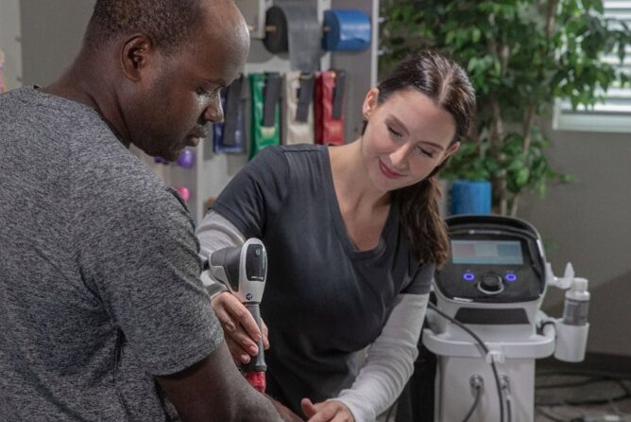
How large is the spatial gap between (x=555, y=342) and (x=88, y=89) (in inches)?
65.8

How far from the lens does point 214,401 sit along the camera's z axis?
99 centimetres

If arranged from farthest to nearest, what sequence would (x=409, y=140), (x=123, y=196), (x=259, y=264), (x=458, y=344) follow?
1. (x=458, y=344)
2. (x=409, y=140)
3. (x=259, y=264)
4. (x=123, y=196)

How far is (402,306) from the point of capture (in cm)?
180

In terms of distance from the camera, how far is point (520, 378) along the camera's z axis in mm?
2270

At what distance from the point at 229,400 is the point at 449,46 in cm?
290

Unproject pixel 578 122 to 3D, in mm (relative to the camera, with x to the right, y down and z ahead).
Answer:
(1099, -369, 4100)

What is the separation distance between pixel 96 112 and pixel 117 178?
126 millimetres

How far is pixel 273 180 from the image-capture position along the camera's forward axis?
5.60ft

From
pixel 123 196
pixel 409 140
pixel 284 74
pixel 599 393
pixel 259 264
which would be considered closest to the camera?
pixel 123 196

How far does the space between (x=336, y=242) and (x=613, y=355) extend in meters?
2.68

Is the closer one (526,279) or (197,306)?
(197,306)

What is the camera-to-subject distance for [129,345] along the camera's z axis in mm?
963

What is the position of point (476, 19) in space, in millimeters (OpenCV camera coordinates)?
(589, -699, 3596)

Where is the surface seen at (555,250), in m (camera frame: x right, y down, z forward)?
(1.01, 0.16, 4.12)

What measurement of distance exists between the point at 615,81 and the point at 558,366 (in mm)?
1195

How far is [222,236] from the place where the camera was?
162 cm

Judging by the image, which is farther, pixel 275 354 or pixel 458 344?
pixel 458 344

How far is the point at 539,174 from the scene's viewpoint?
147 inches

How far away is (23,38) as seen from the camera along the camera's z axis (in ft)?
7.83

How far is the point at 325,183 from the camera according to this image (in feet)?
5.71

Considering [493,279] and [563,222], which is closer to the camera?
[493,279]

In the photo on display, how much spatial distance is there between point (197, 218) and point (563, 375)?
203cm
